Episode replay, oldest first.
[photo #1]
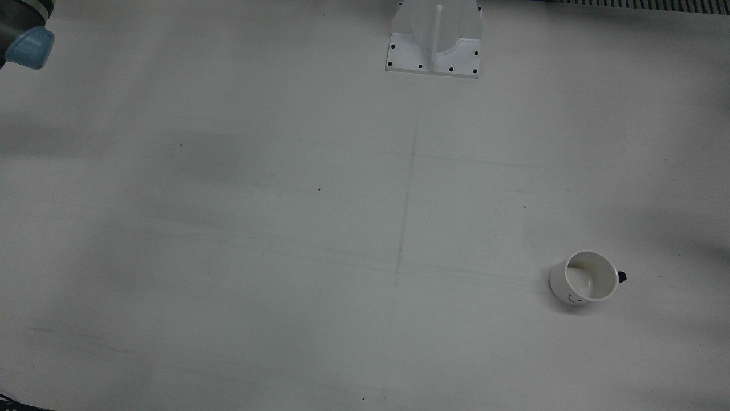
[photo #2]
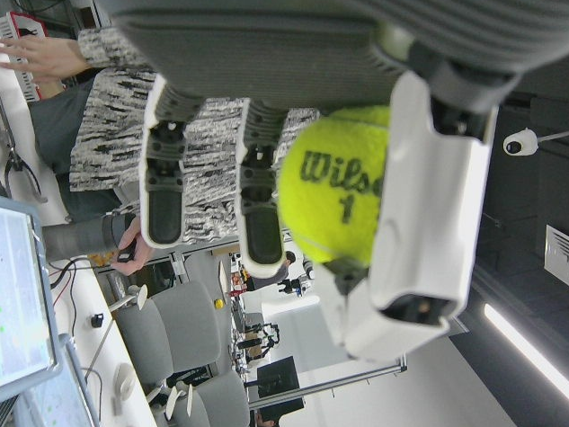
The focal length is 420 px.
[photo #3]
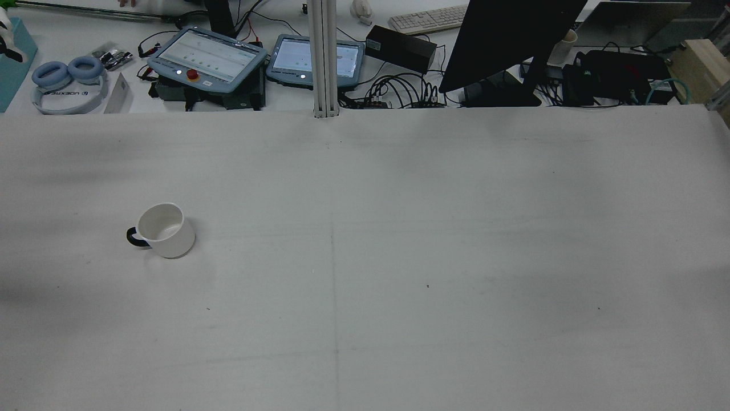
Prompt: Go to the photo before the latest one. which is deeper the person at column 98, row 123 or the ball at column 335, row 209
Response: The person.

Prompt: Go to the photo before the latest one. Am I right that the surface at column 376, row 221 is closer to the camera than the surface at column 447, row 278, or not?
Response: Nope.

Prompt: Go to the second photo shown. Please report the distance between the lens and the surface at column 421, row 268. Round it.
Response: I'd say 7 cm.

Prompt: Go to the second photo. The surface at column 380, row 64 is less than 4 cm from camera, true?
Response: Nope.

